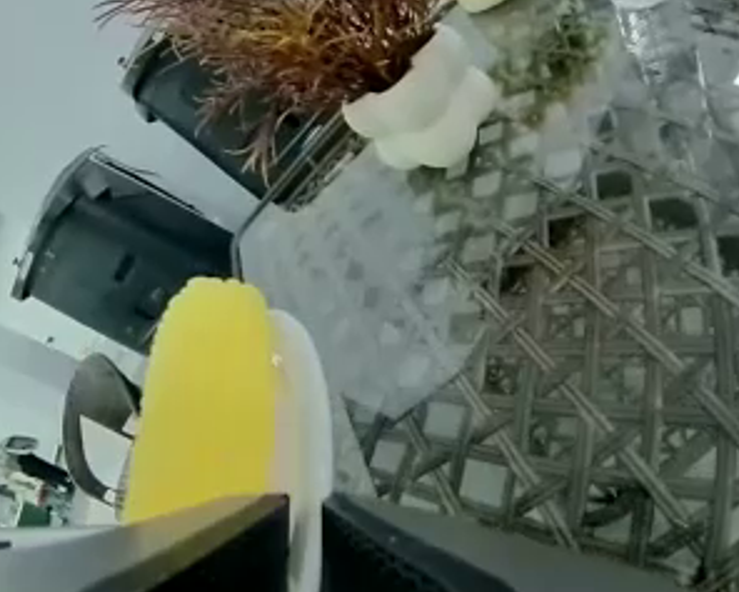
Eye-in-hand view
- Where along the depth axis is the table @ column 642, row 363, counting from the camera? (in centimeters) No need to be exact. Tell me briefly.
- Along the camera's viewing axis, the table @ column 642, row 363 is 16 cm out.
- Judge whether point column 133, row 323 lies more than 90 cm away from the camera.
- Yes.
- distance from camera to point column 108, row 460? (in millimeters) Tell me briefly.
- The camera is separated from point column 108, row 460 by 1172 mm.
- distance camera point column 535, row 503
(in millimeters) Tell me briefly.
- The camera sees point column 535, row 503 at a depth of 155 mm.
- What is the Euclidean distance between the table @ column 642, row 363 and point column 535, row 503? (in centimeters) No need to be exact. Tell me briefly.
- From the table @ column 642, row 363 to point column 535, row 503 it is 8 cm.
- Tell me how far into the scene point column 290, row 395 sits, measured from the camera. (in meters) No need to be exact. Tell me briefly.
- From where the picture was taken, point column 290, row 395 is about 0.12 m away.
